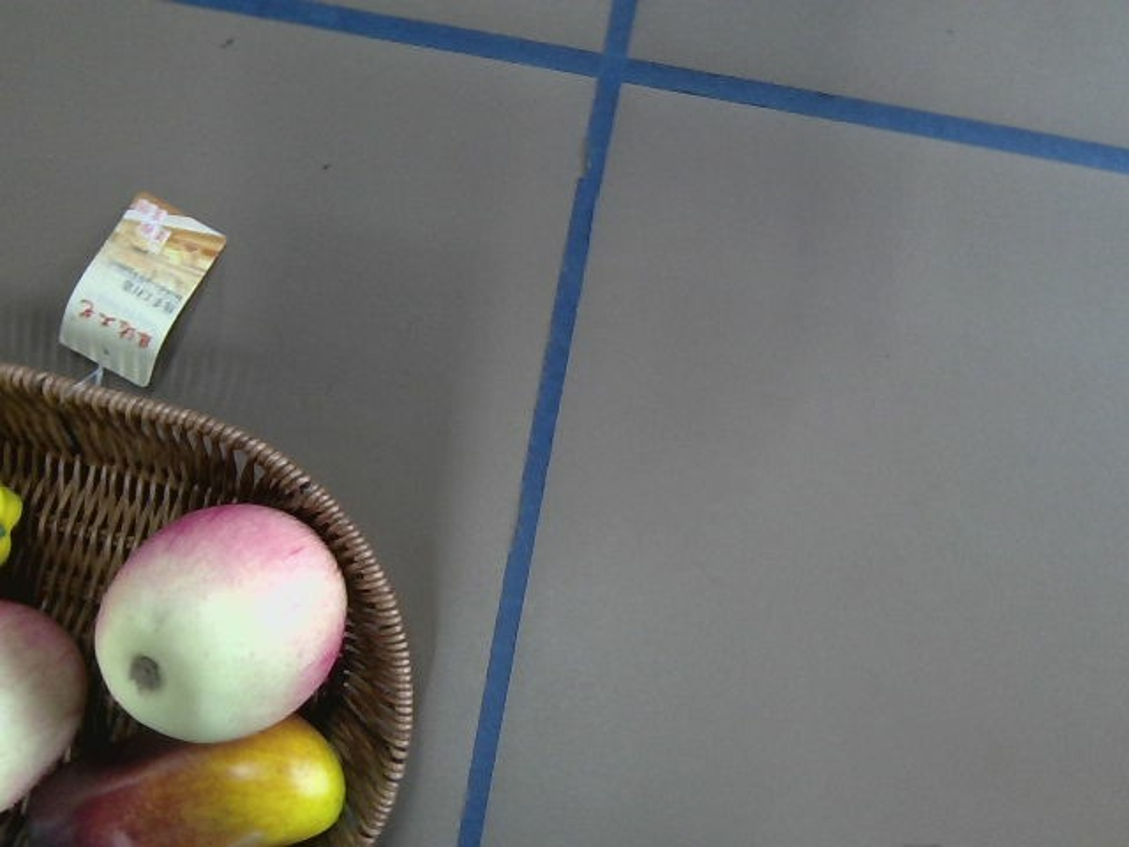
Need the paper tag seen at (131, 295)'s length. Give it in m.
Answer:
0.071 m
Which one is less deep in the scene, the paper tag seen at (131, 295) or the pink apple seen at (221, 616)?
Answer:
The pink apple
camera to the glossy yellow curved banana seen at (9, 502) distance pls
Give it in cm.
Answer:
31.5 cm
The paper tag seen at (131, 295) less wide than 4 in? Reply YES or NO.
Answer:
YES
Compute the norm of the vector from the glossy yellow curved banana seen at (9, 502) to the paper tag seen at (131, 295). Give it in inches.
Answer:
3.7 in
